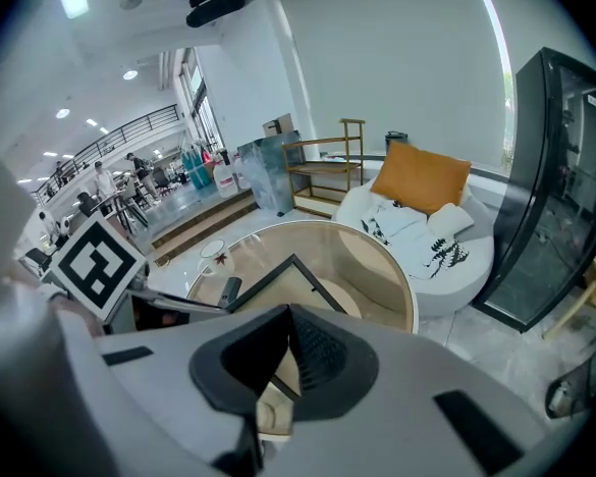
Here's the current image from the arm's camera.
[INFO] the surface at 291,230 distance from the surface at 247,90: 216.4 centimetres
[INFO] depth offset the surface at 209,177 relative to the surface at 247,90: 149.6 centimetres
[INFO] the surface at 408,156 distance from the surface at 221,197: 215.0 centimetres
